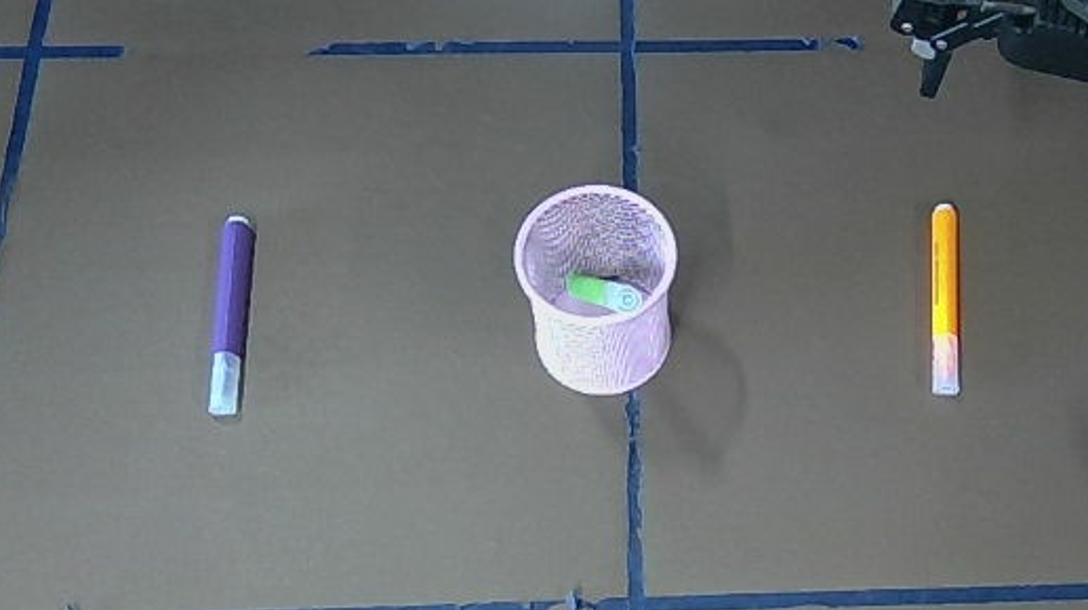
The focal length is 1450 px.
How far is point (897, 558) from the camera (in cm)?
85.0
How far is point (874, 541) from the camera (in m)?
0.855
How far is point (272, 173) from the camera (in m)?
0.942
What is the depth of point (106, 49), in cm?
97.4
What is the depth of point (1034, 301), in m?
0.928
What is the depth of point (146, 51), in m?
0.973
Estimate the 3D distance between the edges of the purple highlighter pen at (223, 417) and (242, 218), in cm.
13.2
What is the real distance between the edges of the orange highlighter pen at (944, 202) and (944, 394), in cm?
13.1
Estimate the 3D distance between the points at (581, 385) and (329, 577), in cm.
18.6
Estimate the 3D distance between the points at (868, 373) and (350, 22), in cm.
43.3
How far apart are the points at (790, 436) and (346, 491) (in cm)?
26.5
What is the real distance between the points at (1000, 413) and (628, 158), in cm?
29.5
